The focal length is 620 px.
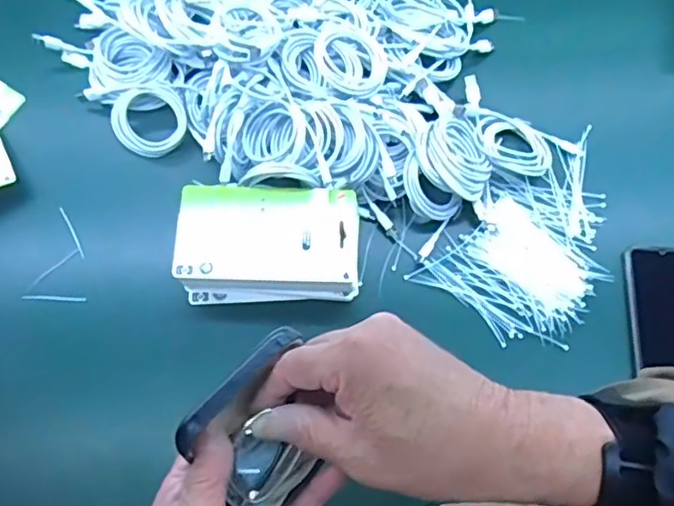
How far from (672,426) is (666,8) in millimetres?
692

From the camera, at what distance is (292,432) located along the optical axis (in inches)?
12.58

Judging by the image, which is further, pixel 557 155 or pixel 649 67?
pixel 649 67

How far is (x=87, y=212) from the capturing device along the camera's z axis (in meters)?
0.686

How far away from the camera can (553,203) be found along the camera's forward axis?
0.691 metres

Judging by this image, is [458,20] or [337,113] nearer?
[337,113]

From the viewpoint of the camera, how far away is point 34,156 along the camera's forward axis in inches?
27.87

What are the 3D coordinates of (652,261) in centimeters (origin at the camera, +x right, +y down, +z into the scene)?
(33.7, 0.9, 66.6)

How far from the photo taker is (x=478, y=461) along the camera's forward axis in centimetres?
28.6

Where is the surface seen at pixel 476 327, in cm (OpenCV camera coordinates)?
(14.7, 7.9, 65.5)

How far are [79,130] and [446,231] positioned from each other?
1.427 feet

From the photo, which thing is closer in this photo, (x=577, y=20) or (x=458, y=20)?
(x=458, y=20)

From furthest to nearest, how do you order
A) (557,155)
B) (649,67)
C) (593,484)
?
(649,67)
(557,155)
(593,484)

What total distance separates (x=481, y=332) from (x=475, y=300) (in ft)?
0.114

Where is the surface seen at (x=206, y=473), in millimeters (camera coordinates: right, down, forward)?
(-66, 112, 316)

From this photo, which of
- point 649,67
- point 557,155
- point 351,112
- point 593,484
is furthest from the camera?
point 649,67

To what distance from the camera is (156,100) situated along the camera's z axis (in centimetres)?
69.2

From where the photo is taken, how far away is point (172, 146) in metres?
0.702

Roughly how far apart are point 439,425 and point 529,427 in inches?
1.66

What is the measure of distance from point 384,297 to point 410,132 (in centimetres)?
18.6

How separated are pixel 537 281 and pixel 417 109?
0.232m

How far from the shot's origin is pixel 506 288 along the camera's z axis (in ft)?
2.169

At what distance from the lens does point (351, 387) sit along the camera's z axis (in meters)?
0.301
